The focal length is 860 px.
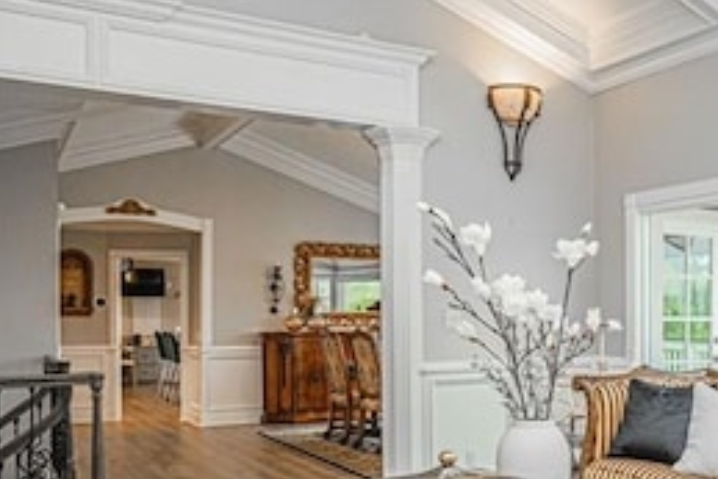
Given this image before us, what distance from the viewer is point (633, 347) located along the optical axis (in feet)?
17.4

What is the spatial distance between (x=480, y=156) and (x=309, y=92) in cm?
109

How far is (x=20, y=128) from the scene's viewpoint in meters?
6.85

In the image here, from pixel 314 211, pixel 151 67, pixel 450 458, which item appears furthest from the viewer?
pixel 314 211

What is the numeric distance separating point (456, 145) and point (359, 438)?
359cm

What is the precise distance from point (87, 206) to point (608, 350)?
6164mm

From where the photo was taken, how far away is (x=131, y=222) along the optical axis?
10225 mm

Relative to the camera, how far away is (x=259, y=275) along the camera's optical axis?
402 inches

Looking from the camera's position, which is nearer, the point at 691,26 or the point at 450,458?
the point at 450,458

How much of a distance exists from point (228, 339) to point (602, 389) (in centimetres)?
647

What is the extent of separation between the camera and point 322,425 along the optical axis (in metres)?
9.53

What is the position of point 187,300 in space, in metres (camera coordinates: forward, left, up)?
(11.25, 2.00, -0.80)

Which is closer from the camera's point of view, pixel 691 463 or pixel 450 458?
pixel 450 458

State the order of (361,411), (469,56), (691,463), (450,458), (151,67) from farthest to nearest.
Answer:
(361,411)
(469,56)
(151,67)
(691,463)
(450,458)

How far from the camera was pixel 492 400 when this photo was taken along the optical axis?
5.15 m

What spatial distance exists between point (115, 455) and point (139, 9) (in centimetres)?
463

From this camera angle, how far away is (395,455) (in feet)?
16.3

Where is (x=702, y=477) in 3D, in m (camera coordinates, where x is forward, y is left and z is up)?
(3.35, -1.44, -1.00)

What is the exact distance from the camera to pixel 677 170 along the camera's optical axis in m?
4.96

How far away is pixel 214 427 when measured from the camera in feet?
31.8

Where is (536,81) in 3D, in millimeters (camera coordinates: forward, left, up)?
(5568, -1148, 998)

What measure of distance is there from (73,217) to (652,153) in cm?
652
